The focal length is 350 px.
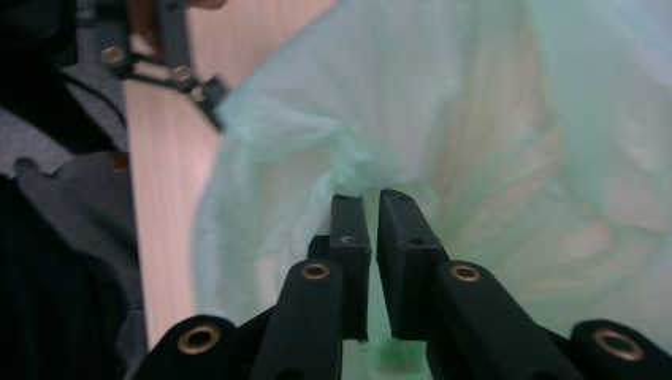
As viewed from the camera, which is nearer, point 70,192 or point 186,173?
point 186,173

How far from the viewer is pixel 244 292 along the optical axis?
21.8 cm

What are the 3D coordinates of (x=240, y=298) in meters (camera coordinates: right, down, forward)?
(-0.060, 0.068, 0.217)

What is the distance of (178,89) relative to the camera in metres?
0.133

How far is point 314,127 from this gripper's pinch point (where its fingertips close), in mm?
59

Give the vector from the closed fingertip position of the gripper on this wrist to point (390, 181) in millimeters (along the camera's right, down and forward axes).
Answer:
(17, -13, 49)

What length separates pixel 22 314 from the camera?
0.274 metres

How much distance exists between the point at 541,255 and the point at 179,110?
11.60 inches

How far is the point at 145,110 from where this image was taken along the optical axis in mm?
275

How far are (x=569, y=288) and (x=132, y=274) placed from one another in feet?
1.212

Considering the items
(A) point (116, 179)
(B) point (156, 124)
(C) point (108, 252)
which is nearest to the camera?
(B) point (156, 124)

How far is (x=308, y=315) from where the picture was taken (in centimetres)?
6.0

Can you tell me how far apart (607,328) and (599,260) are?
0.758ft

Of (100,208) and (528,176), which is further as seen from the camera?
(100,208)

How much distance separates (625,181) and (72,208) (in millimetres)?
469

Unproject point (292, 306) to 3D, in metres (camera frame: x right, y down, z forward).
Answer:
(-0.008, 0.021, 0.063)

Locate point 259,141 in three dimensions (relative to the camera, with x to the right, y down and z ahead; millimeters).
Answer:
(-31, -20, 140)

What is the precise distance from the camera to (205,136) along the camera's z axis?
0.266 m

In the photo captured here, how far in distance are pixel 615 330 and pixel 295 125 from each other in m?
0.124

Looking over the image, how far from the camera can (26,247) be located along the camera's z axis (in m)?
0.298

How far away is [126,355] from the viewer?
0.310 meters

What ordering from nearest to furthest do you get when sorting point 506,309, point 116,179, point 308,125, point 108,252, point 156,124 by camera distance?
point 506,309, point 308,125, point 156,124, point 108,252, point 116,179

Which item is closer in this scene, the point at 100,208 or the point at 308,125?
the point at 308,125

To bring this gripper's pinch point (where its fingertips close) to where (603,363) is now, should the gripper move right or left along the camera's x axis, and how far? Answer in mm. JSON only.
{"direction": "right", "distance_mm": 32}

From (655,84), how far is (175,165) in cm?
36.5

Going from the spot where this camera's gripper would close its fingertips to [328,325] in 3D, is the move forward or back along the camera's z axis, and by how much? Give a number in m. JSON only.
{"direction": "back", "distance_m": 0.055}

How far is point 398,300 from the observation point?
83 millimetres
